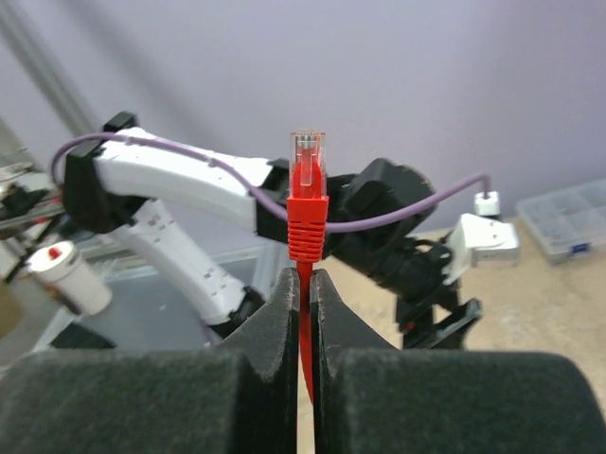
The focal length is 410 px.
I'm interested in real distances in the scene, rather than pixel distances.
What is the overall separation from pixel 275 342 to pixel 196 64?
27.11 inches

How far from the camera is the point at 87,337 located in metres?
0.834

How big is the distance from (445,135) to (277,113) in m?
0.298

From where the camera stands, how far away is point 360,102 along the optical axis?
2.287 feet

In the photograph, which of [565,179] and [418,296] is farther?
[565,179]

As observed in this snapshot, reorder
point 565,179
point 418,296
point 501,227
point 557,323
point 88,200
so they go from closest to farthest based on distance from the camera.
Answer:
point 501,227
point 418,296
point 88,200
point 557,323
point 565,179

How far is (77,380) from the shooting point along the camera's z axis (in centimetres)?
3.2

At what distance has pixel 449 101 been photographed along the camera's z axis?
2.238ft

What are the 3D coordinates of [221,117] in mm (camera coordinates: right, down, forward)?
(-146, -195, 739)

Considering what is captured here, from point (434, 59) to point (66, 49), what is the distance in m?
0.600

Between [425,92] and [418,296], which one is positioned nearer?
[418,296]

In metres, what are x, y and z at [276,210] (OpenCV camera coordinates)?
(-0.025, -0.015, 0.377)

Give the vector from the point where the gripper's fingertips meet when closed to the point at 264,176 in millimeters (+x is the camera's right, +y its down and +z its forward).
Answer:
(-39, -78, 263)

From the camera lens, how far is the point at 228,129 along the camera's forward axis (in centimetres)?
75.0

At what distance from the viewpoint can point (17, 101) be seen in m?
0.771

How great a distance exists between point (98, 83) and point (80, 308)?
1.561 ft

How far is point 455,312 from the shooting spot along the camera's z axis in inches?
15.45

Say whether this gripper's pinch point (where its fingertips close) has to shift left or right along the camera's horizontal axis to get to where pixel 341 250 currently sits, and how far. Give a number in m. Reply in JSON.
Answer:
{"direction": "right", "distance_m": 0.037}

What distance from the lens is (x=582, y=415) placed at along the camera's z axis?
3.0cm

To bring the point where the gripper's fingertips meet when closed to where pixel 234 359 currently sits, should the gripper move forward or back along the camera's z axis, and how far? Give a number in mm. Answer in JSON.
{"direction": "back", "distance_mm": 114}

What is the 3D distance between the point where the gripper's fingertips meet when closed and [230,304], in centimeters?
45.4

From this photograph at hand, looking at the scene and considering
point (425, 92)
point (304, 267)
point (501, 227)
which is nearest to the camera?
point (304, 267)

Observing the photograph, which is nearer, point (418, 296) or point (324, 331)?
point (324, 331)

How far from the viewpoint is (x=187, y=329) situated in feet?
2.648

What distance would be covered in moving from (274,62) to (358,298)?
1.404 feet

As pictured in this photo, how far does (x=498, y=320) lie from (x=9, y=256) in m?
3.259

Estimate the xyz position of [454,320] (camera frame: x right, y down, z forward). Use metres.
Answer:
(0.145, 0.089, 0.389)
